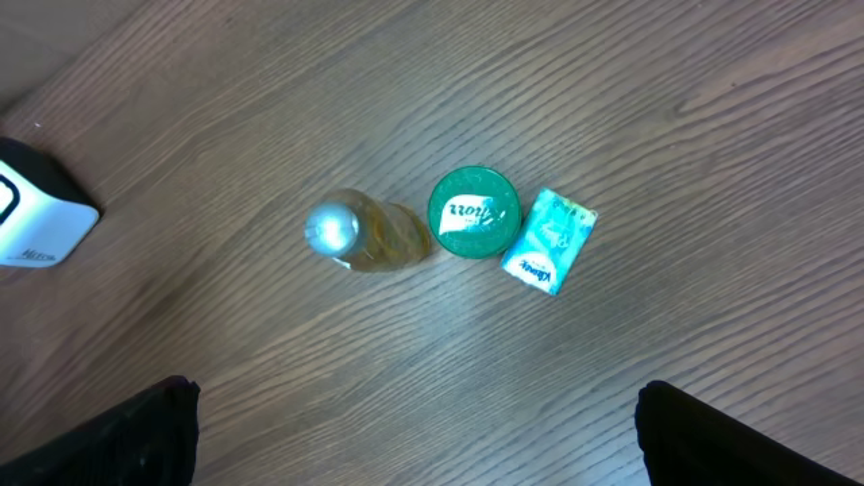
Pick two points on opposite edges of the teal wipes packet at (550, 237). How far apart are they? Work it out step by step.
Real size: about 7.4 cm
Edge pixels: (526, 283), (571, 201)
Apparent size = sqrt((571 - 526)^2 + (283 - 201)^2) = 94 px
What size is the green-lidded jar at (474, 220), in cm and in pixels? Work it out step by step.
Real size: about 6.3 cm
Edge pixels: (474, 166), (474, 258)
Apparent size = 258 - 166 = 92 px
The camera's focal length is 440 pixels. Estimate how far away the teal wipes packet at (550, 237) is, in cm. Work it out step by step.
Depth = focal length * real size / apparent size = 440 * 7.4 / 94 = 34.6 cm
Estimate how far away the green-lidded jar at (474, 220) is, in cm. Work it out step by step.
Depth = focal length * real size / apparent size = 440 * 6.3 / 92 = 30.1 cm
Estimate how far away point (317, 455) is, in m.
0.412
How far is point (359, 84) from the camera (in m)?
0.409
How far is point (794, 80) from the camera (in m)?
0.344
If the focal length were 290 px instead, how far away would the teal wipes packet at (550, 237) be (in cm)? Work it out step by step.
Depth = focal length * real size / apparent size = 290 * 7.4 / 94 = 22.8 cm
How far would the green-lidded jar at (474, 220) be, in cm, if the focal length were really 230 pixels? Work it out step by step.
Depth = focal length * real size / apparent size = 230 * 6.3 / 92 = 15.8 cm
